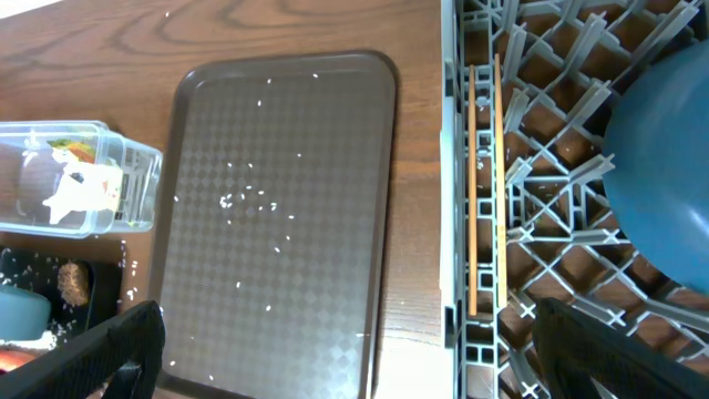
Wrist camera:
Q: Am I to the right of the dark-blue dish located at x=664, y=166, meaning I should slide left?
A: Nope
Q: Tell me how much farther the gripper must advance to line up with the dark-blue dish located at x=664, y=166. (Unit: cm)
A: 15.0 centimetres
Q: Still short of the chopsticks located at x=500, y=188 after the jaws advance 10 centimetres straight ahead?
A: Yep
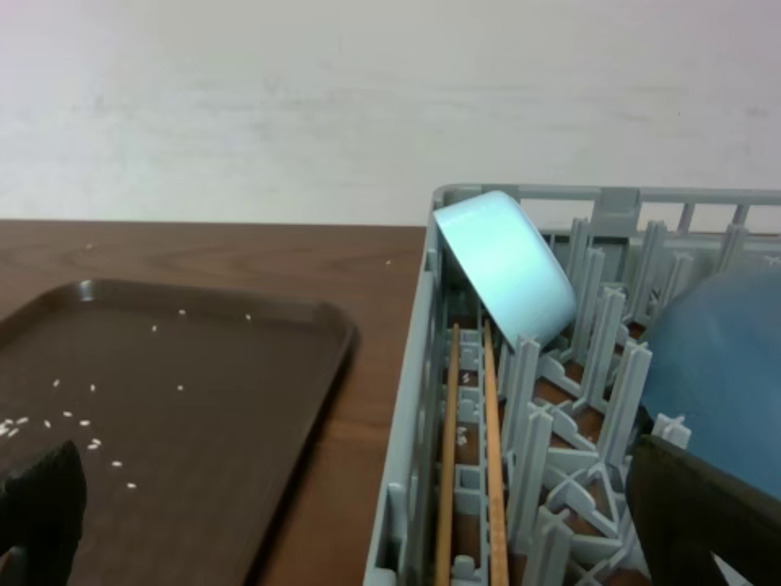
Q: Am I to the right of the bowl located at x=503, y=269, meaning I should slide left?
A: Nope
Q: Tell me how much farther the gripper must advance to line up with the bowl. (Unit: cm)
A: 21.7 centimetres
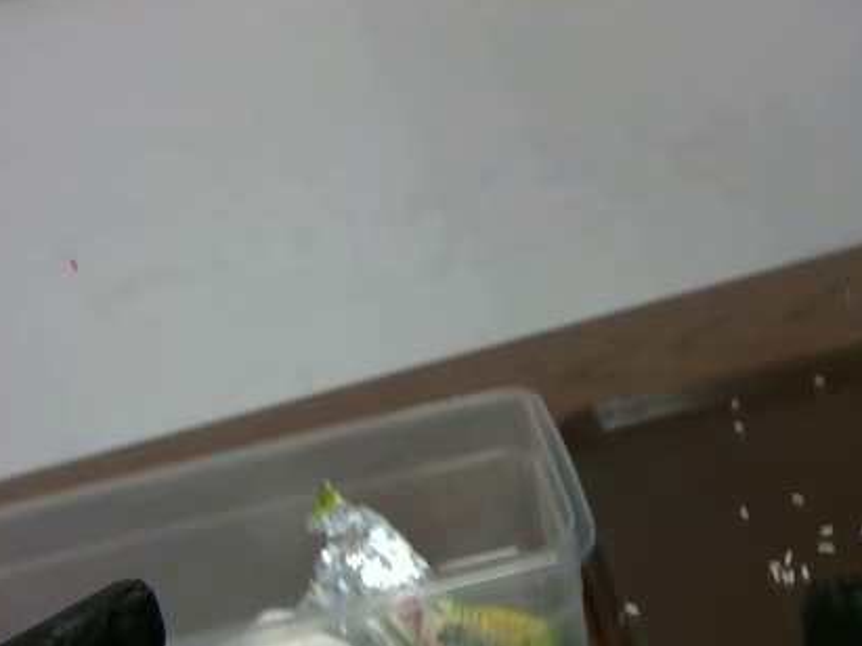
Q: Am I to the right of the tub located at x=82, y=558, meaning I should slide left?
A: Yep
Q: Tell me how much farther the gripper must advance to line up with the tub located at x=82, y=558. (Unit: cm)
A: 20.9 centimetres
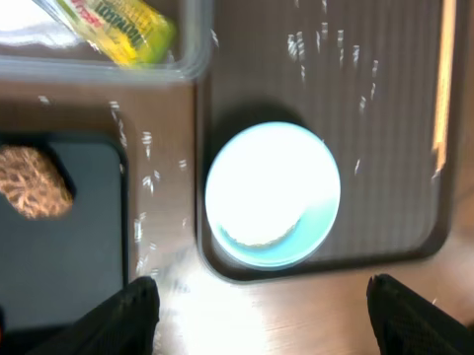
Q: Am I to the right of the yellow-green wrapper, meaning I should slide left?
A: Yep
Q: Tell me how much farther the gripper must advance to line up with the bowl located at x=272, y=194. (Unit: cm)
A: 19.7 centimetres
